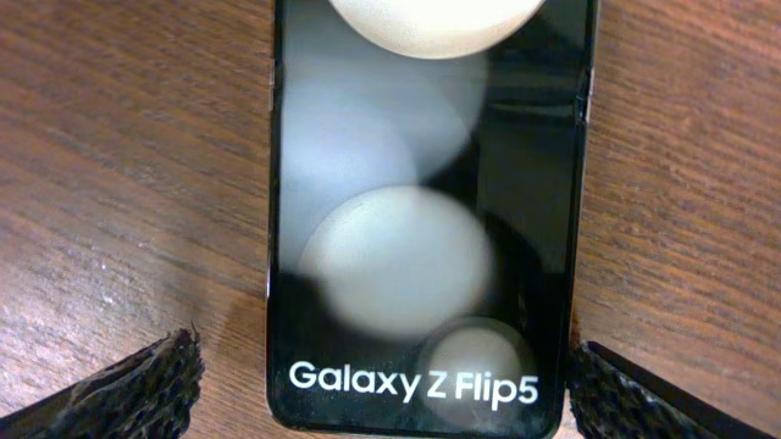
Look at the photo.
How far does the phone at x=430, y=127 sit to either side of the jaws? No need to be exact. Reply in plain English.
For the fingers to line up with the phone, the hand should shift 0.01 meters right.

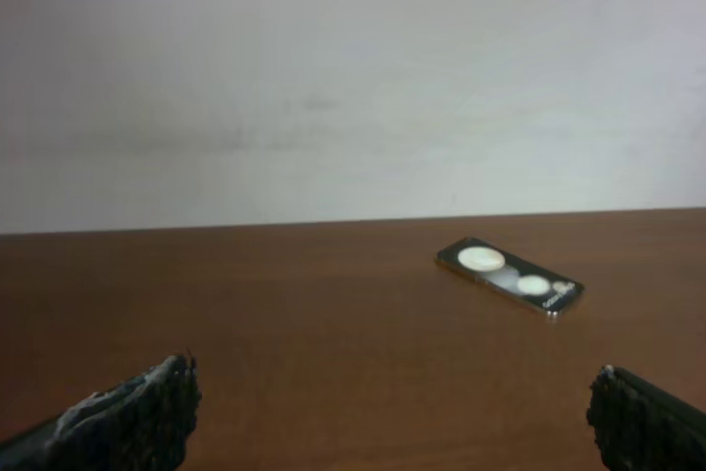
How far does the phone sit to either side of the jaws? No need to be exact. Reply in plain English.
For the fingers to line up with the phone, the hand should shift 0.10 meters right.

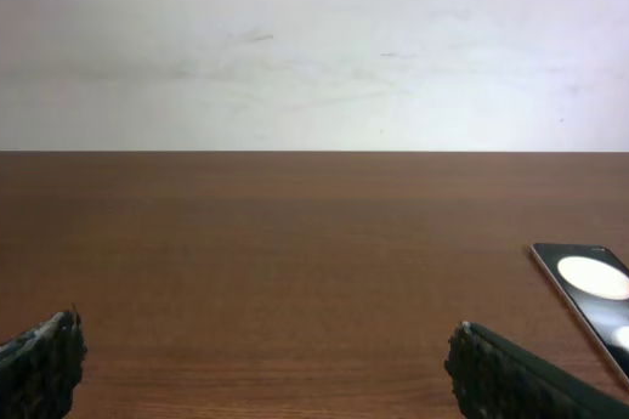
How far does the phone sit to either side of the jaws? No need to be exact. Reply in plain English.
For the fingers to line up with the phone, the hand should shift 0.28 meters right.

